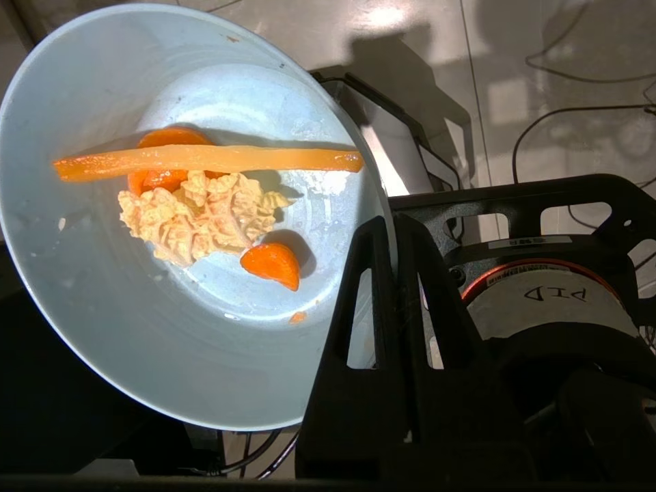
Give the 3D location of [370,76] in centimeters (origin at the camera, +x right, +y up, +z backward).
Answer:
(9.7, 39.3, -102.0)

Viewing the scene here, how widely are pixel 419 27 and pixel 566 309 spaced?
94.6 cm

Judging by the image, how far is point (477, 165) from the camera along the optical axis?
105.1cm

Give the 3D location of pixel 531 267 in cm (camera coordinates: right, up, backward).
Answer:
(9.5, -1.0, -19.9)

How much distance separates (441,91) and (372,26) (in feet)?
0.696

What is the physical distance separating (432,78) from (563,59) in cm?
27.9

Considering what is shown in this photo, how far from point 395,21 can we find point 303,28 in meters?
0.212

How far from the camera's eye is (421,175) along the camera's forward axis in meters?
0.835

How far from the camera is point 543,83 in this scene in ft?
3.078

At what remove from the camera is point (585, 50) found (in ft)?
2.921

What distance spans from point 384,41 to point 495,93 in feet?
0.910

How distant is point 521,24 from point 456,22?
136mm

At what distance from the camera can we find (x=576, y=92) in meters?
0.928

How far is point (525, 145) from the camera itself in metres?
1.003

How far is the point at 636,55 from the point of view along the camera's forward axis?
871 mm

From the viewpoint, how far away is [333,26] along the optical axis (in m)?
0.997

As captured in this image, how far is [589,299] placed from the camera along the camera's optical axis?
167mm

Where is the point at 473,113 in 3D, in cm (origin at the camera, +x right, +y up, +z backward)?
(33.5, 30.8, -100.2)
